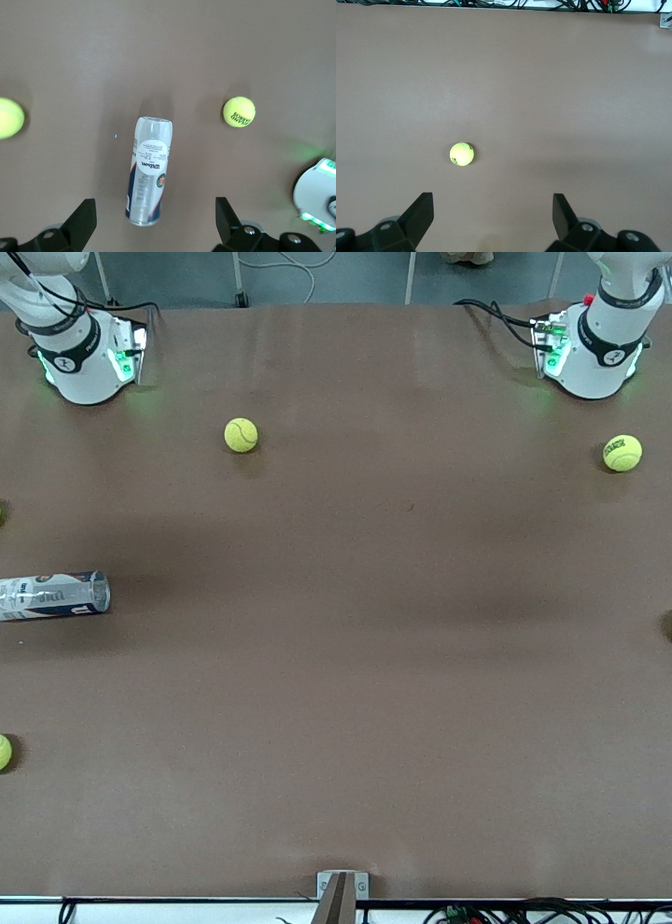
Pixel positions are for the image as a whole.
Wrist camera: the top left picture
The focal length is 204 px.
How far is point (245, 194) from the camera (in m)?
0.544
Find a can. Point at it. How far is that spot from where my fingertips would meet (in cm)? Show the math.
Where the fingertips would meet: pixel (156, 200), depth ≈ 16.4 cm
Can: pixel (150, 170), depth ≈ 38.8 cm
Ahead = object depth - fingertip depth = 38.8 - 16.4 = 22.4 cm
Right of the fingertips ≈ -2.6 cm
Down from the fingertips ≈ 2.3 cm
Total distance = √(ahead² + right² + down²) = √(22.4² + (-2.6)² + 2.3²) = 22.7 cm
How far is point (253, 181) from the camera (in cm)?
54.4
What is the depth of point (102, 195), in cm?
44.6
